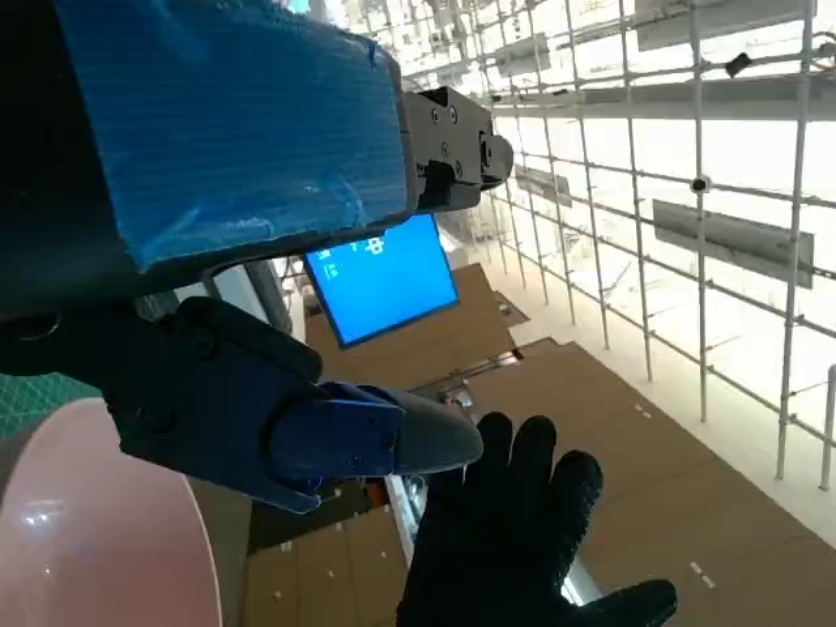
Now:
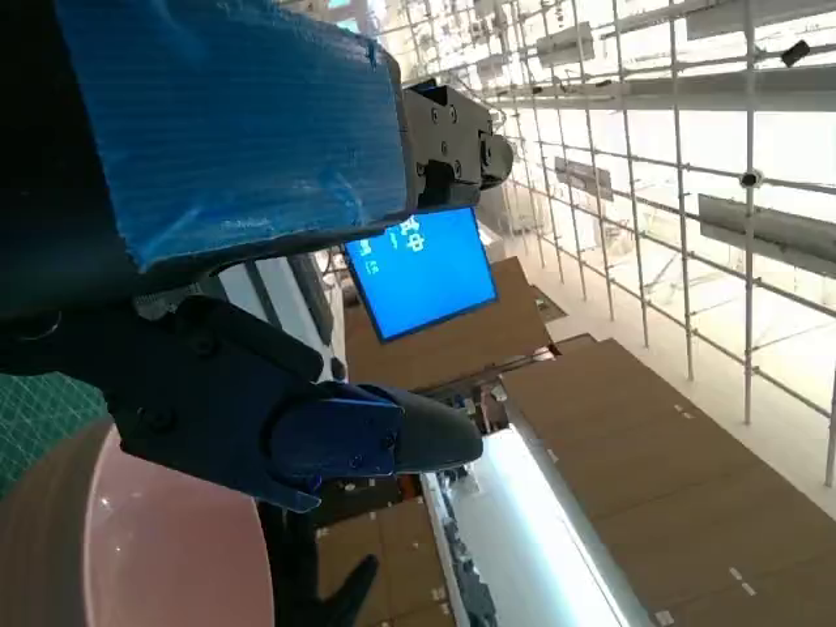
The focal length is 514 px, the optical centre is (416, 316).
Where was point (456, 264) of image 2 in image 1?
[417, 267]
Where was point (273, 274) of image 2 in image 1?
[228, 281]
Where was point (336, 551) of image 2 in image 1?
[300, 566]
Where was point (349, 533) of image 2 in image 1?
[315, 546]
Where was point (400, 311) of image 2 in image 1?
[360, 315]
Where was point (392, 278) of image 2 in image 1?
[352, 283]
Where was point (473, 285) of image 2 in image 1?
[434, 289]
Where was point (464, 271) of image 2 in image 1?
[425, 274]
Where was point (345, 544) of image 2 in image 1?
[311, 556]
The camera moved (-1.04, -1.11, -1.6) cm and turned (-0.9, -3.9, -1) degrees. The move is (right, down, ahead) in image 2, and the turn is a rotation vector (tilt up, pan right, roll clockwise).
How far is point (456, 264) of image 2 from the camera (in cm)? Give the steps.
Same point in image 1: (417, 267)
Lens distortion: small
Corrected for the turn = (417, 267) rotated by (0.9, 3.9, 1) degrees = (453, 259)
Parallax in y = 259 - 264 = -5 px, too small to triangulate
Depth by eye: about 139.8 cm
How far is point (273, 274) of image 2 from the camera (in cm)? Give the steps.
Same point in image 1: (228, 281)
Lens distortion: small
Corrected for the turn = (228, 281) rotated by (0.9, 3.9, 1) degrees = (267, 271)
Parallax in x = 267 - 273 = -6 px, too small to triangulate
Depth by eye: about 108.6 cm
